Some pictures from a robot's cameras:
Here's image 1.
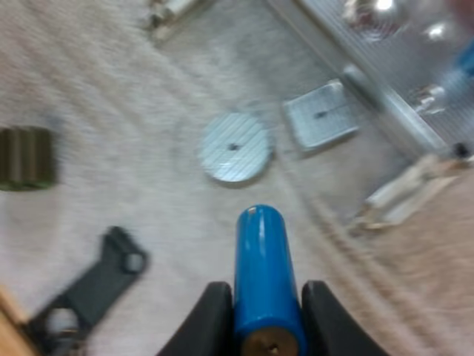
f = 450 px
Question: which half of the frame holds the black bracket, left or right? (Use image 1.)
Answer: left

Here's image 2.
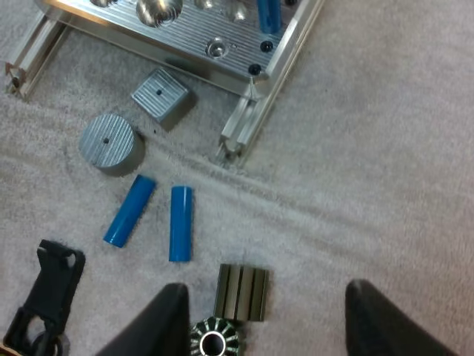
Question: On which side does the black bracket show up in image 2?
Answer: left

